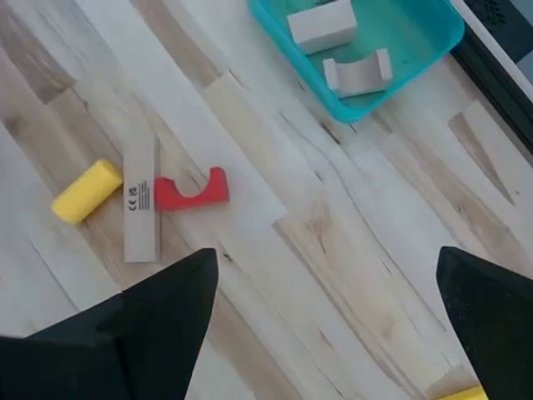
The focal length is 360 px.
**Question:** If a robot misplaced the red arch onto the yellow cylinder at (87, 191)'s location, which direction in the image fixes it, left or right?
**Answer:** right

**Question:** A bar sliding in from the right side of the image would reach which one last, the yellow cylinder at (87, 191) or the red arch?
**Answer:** the yellow cylinder

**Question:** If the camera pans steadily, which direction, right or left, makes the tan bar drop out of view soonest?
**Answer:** right

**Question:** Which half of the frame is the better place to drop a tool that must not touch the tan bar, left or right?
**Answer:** right

